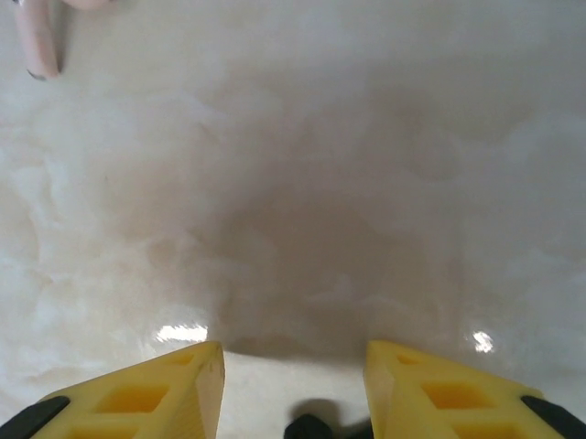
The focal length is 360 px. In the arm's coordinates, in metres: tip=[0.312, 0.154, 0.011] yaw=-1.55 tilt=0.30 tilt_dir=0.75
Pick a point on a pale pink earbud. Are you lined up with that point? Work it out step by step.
Pale pink earbud: pixel (33, 20)
Where the gripper would land: (297, 353)
Offset right in the image ≈ -0.056 m
Offset up in the image ≈ 0.081 m
Image right, in the arm's axes = (cos(yaw), sin(yaw)) = (cos(-1.55), sin(-1.55)) = (0.021, -1.000)
Image up, in the arm's axes = (-sin(yaw), cos(yaw)) = (1.000, 0.021)
Move = offset right × image right + offset up × image up = -0.056 × (0.021, -1.000) + 0.081 × (1.000, 0.021) = (0.080, 0.058) m
Target = tip + move = (0.312, 0.154) + (0.080, 0.058) = (0.392, 0.212) m
Distance to move = √(0.080² + 0.058²) = 0.099 m
Lined up (within 0.02 m)? 0.099 ≥ 0.02, so no
